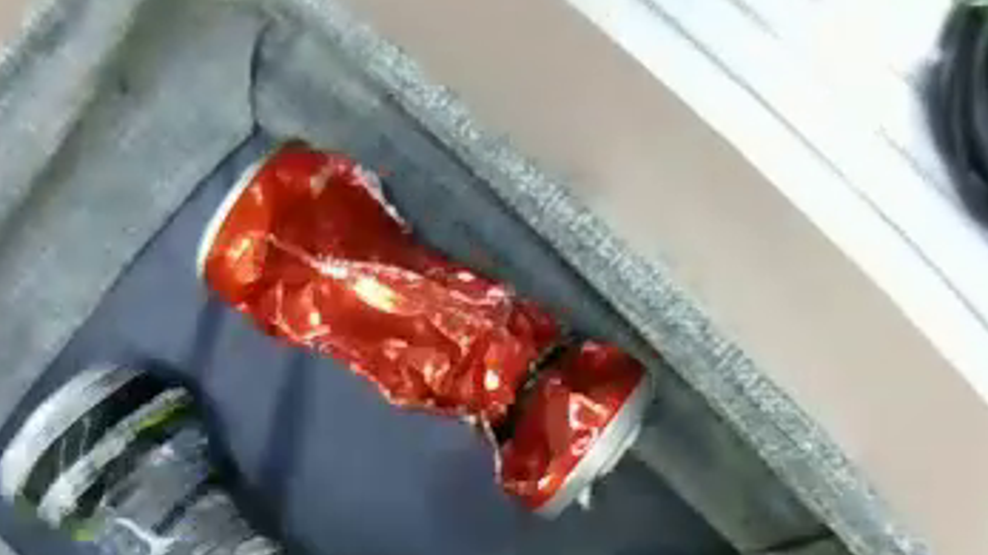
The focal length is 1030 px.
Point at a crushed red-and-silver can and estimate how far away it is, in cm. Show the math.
Location: (306, 249)
Endpoints: (233, 191), (617, 462)
Size in pixels = √((617 - 233)² + (462 - 191)²) = 470 px
Real size ≈ 12.3 cm
Distance from the camera = focal length · real size / size in pixels = 1030 · 12.3 / 470 = 27.0 cm
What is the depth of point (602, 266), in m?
0.240
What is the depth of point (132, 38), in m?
0.275
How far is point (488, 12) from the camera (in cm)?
31.4
